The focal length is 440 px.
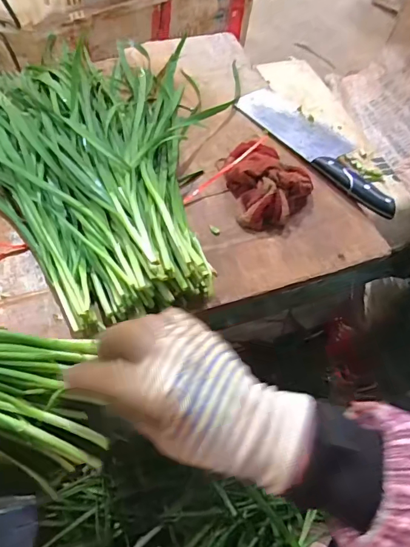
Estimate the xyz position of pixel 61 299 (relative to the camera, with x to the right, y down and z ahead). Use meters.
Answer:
(-0.138, 0.025, 0.420)

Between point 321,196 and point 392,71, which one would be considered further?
point 392,71

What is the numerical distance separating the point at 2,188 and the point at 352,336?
676 mm

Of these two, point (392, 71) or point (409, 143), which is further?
point (392, 71)

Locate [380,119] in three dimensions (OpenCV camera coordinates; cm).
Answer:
(52.1, -45.8, 129.2)

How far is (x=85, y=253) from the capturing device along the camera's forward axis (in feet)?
1.432

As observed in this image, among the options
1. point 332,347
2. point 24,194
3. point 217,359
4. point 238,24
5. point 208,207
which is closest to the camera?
point 217,359

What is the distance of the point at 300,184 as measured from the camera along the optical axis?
0.514 metres

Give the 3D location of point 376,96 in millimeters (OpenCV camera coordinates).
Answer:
(527, -545, 1338)

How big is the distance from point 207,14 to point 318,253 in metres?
0.819

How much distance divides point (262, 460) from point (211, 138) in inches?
17.89

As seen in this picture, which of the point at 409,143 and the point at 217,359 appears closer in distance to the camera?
the point at 217,359

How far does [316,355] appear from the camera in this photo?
811 millimetres

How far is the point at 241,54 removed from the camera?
0.737 metres

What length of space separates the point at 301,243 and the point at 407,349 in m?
0.362

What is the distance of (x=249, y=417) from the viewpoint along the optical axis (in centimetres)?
28.1

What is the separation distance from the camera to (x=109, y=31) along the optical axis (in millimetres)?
908

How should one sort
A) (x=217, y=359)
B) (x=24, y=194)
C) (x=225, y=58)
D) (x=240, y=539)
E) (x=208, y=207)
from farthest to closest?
1. (x=225, y=58)
2. (x=240, y=539)
3. (x=208, y=207)
4. (x=24, y=194)
5. (x=217, y=359)

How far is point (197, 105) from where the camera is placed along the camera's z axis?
639 mm

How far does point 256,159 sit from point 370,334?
0.467 meters

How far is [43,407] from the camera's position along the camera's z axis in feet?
1.058

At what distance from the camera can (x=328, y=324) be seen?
90.6cm

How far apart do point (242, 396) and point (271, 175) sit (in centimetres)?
30.4
